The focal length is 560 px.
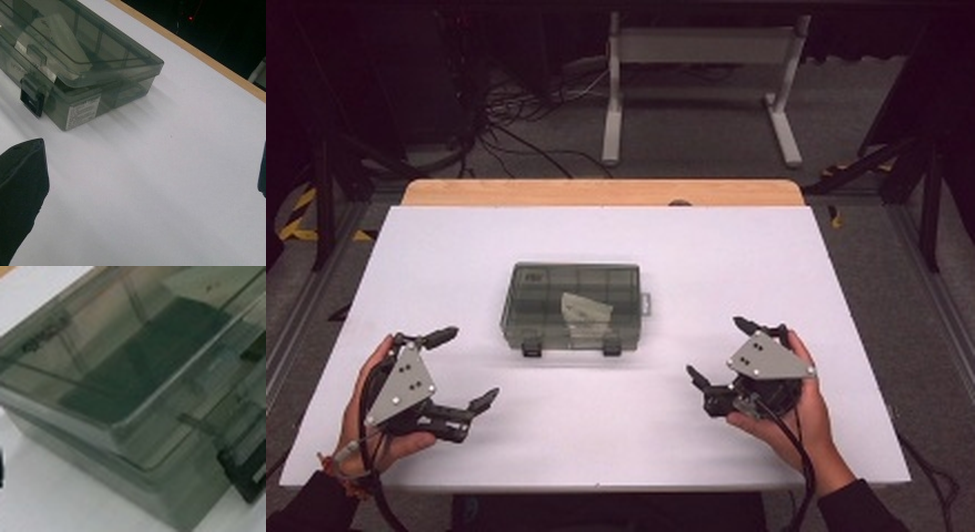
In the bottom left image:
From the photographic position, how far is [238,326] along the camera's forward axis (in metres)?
0.199

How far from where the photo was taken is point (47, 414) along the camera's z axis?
22.5 centimetres

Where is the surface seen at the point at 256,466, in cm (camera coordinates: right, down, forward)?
(4.8, 2.6, 21.0)

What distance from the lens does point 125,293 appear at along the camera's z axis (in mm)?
320

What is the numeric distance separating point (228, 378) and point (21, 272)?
311mm

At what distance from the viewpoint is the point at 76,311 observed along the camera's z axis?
0.304m

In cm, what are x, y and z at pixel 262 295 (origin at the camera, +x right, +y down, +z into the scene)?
(4.9, -3.9, 20.6)

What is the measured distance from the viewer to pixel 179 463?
7.70 inches

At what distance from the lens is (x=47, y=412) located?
0.729ft

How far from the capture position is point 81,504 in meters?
0.250

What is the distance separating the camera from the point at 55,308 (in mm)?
297

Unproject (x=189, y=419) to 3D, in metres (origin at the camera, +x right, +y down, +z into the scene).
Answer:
(0.020, 0.007, 0.193)

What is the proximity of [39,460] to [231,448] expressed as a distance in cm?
11.6

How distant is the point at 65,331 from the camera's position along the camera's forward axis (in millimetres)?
304
